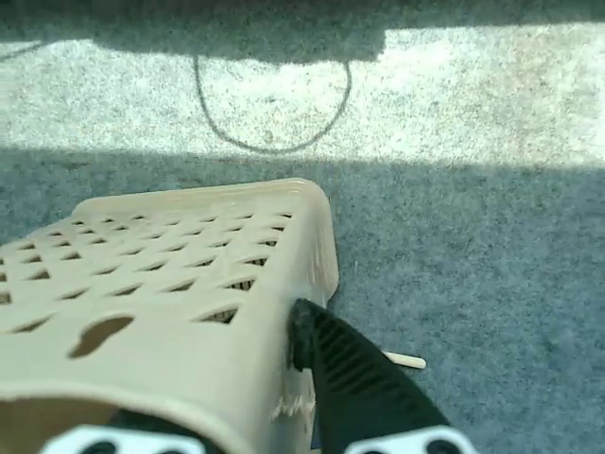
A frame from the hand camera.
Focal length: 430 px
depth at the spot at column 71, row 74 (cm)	28.2
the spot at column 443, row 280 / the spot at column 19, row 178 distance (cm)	27.8
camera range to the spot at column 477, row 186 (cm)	25.7
